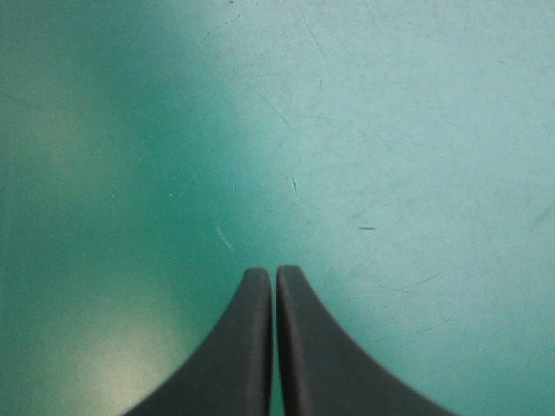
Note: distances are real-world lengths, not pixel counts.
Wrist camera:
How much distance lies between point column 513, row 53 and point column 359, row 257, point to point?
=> Approximately 0.164 m.
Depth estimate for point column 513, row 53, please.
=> I'd estimate 0.292 m.
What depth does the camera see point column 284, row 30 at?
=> I'd say 0.310 m.
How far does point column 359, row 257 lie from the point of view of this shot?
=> The depth is 0.276 m.
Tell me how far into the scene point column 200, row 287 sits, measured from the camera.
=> Depth: 0.282 m.
